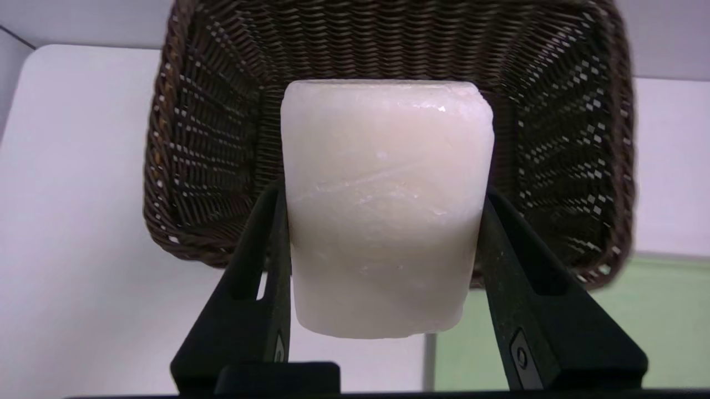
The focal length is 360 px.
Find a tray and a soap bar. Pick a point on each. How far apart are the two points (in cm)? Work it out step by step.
Tray: at (638, 316), depth ≈ 28.7 cm
Soap bar: at (385, 204), depth ≈ 11.2 cm
Difference across the image ≈ 24.0 cm
Depth difference = 28.7 - 11.2 = 17.5 cm
Straight-line distance = sqrt(difference across the image^2 + depth difference^2) = sqrt(24.0^2 + 17.5^2) = 29.7 cm
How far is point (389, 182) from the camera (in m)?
0.109
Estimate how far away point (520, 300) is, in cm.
8.6
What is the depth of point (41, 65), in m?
0.369
